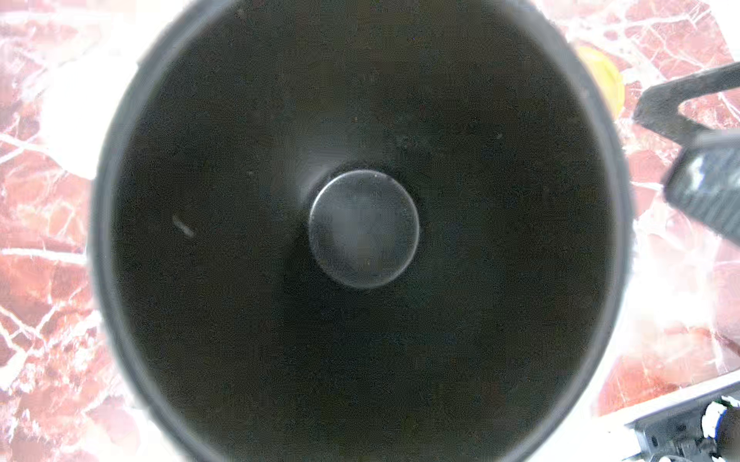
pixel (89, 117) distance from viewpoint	22.4 cm.
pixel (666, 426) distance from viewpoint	28.5 cm.
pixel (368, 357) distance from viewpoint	8.4 cm.
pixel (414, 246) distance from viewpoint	13.4 cm.
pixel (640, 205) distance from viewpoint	33.9 cm.
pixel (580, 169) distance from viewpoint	4.8 cm.
